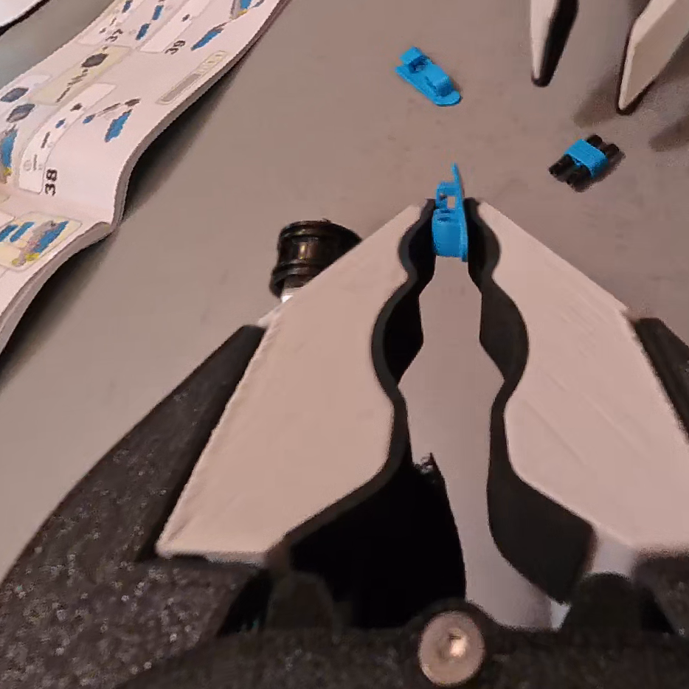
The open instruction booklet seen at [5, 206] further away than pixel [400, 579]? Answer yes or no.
Yes.
